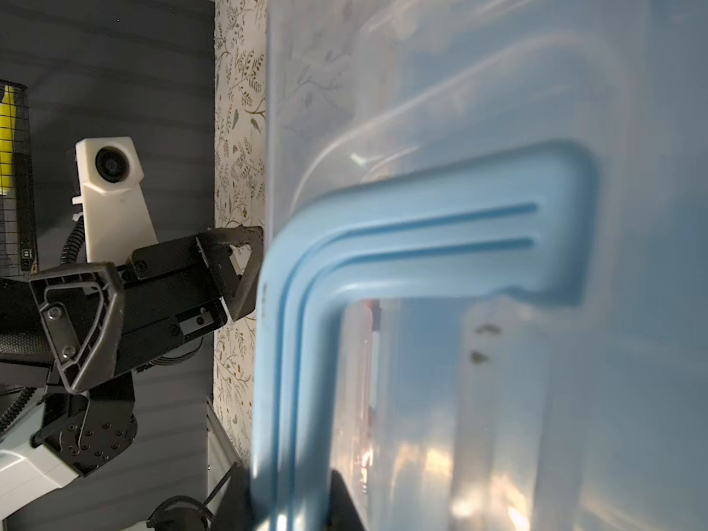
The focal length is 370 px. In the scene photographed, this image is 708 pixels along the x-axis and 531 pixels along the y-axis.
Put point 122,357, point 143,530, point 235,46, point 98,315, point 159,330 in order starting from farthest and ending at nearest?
point 235,46
point 143,530
point 159,330
point 122,357
point 98,315

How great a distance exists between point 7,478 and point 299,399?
34.5 cm

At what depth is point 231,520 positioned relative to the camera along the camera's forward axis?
0.064 m

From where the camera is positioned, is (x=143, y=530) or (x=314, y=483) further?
(x=143, y=530)

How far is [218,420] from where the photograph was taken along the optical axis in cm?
66.2

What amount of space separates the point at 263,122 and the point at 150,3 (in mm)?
352

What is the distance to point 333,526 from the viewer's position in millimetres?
67

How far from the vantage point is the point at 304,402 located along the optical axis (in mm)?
69

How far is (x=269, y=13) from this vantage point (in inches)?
16.45

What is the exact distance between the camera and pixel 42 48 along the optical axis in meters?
0.492

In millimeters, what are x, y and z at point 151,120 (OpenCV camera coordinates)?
(-349, -235, 594)

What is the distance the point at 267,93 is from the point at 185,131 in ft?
0.928

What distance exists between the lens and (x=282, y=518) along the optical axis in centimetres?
6.9

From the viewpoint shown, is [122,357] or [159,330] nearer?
[122,357]

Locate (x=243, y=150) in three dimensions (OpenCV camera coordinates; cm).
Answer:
(-15.8, -15.1, 50.6)

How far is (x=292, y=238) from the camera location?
69 mm

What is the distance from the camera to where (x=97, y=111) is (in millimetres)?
543

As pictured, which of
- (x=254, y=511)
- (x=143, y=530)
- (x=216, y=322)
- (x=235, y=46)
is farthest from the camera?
(x=235, y=46)

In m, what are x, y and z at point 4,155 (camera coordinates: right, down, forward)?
(-0.409, -0.123, 0.372)

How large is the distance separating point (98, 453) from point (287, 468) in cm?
30.9

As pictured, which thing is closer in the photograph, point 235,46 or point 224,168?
point 235,46

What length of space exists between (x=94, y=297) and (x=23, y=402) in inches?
7.80

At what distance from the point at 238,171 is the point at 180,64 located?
25.4 centimetres
